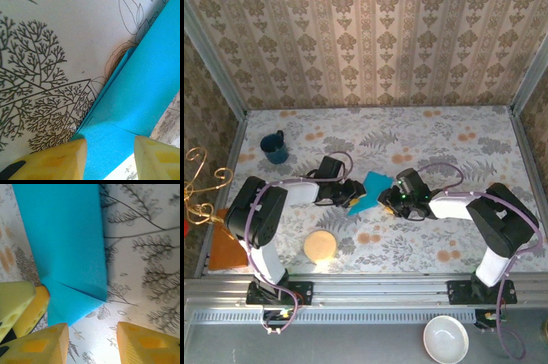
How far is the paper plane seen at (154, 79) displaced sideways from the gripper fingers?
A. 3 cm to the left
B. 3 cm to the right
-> B.
